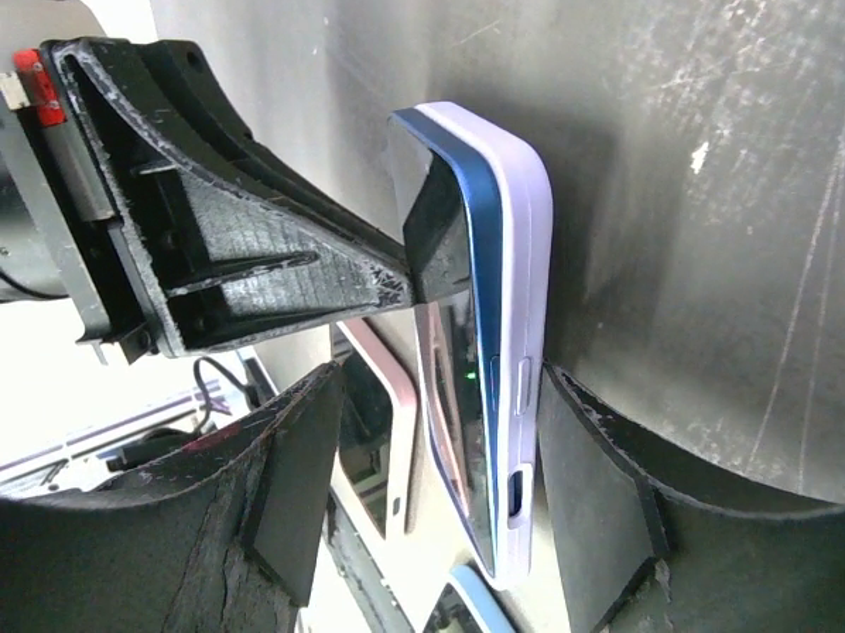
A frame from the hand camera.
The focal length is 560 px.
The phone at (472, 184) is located six centimetres from the end effector's fingertips.
